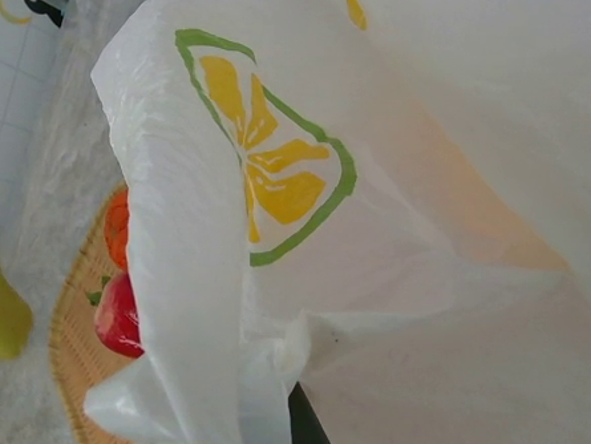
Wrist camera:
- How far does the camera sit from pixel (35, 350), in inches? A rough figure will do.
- 21 in
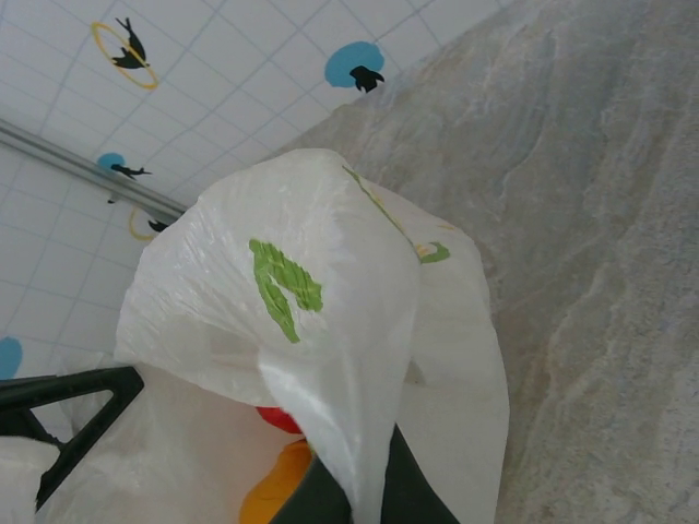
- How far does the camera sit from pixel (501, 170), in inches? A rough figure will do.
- 14 in
